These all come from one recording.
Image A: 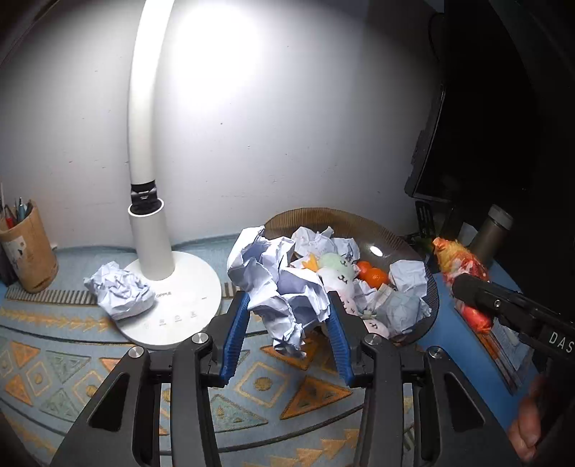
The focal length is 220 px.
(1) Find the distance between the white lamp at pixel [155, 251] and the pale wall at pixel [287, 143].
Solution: 9.1 in
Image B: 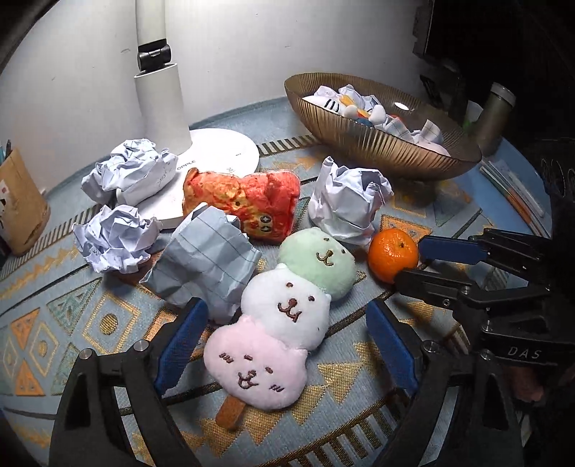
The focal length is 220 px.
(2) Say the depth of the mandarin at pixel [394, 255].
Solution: 5.2 in
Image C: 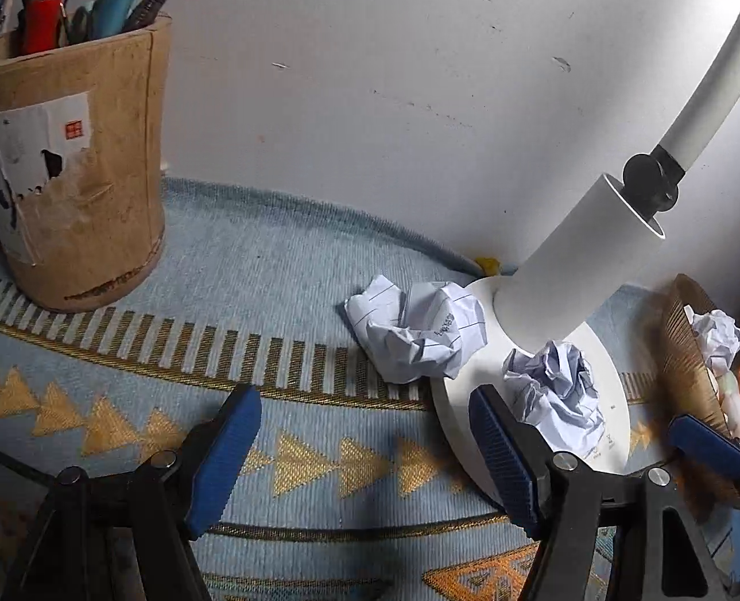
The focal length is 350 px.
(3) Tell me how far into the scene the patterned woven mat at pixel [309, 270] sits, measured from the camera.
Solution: 7.5 in
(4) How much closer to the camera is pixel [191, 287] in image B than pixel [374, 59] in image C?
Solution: 1.3 in
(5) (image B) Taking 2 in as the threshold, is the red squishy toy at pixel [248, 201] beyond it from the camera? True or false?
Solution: true
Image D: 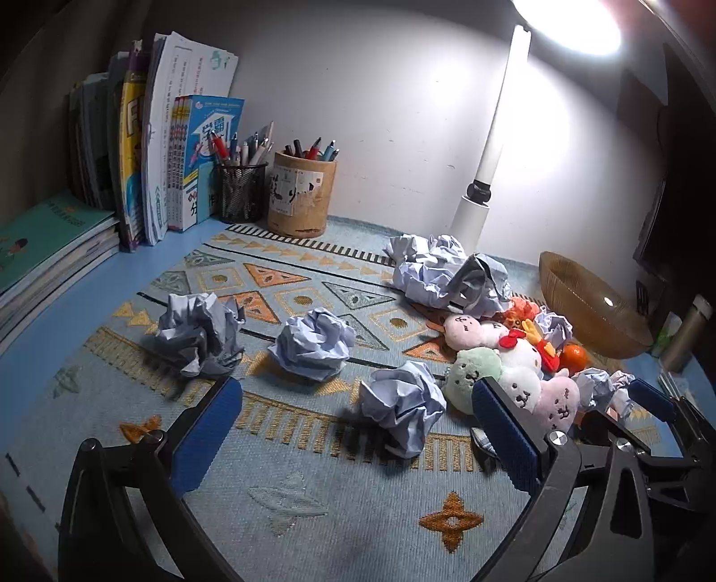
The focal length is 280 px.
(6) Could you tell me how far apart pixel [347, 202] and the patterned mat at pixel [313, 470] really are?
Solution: 16.2 in
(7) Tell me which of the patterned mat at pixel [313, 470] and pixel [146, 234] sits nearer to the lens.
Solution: the patterned mat at pixel [313, 470]
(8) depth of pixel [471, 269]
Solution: 9.8 in
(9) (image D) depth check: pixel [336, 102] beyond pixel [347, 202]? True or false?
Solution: false
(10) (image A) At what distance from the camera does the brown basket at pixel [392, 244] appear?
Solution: 14.1 in
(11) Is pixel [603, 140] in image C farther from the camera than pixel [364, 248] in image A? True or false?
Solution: false
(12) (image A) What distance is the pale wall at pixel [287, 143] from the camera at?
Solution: 11.7 in
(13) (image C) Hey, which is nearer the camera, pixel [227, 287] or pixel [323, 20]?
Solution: pixel [323, 20]
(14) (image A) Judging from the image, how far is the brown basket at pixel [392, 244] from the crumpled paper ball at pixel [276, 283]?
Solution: 12.3 in
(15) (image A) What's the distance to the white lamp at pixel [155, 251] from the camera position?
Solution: 9.3 in
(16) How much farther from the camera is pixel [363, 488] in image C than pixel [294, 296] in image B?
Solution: 0.9 in
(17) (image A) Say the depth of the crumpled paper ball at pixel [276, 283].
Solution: 4.5 in
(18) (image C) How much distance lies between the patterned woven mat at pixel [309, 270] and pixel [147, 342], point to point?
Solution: 3.7 in
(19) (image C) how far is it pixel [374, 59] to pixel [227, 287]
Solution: 5.3 in
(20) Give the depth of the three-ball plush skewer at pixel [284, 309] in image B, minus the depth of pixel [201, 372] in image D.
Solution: -2.9 in
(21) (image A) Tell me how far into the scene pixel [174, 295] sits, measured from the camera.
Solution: 9.7 in
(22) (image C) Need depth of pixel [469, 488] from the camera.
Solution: 5.6 in
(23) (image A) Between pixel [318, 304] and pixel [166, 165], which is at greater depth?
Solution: pixel [166, 165]
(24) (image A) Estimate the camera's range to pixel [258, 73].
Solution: 8.7 in
